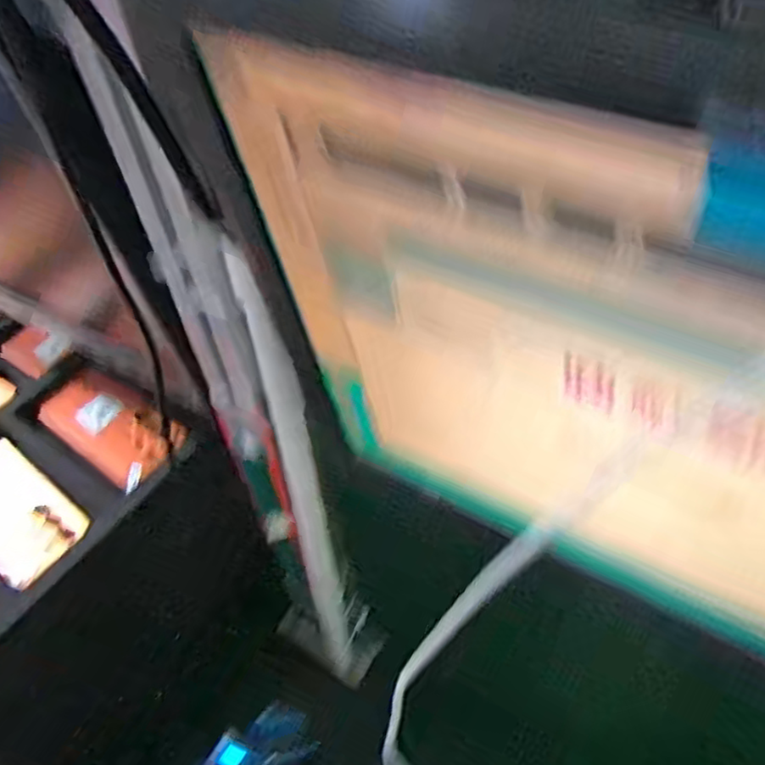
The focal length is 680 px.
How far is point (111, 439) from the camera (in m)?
0.720
